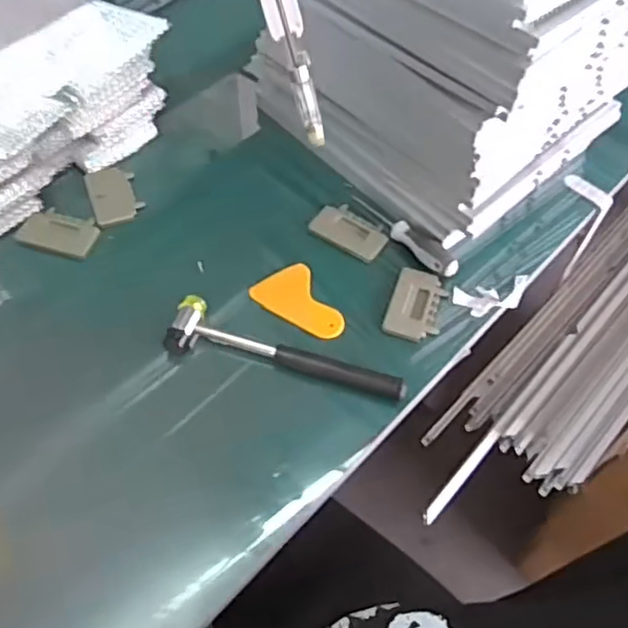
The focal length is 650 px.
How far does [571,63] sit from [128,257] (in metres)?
0.789

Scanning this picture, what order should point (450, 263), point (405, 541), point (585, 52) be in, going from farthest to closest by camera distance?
point (405, 541), point (450, 263), point (585, 52)

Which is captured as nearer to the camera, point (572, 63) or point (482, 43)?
point (482, 43)

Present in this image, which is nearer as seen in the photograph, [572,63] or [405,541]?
[572,63]

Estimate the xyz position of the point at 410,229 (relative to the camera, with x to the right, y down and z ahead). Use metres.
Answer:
(0.110, -0.097, 0.744)

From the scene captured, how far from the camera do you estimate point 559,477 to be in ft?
2.519

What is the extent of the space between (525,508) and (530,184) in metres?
0.724

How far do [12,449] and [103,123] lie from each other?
540 millimetres

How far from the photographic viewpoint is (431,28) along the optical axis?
0.543 m

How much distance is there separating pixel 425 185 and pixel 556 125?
0.143m

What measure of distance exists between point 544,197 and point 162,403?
2.330 ft

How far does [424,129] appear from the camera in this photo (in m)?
0.669

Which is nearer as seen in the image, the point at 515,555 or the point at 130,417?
the point at 130,417

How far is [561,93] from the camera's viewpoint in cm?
60.8

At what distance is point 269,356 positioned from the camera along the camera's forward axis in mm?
659

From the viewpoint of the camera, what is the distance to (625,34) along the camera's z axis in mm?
584

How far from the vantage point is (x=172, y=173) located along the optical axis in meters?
1.104

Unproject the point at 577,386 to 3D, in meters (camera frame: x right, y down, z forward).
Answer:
(0.337, 0.093, 0.837)

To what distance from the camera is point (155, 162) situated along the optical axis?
1102 millimetres

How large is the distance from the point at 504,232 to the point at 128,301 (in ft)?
2.076

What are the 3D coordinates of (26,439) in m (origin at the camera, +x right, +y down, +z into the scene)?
(-0.452, 0.198, 1.029)

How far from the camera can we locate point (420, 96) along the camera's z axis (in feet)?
2.133

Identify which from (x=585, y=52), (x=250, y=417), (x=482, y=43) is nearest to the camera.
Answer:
(x=482, y=43)
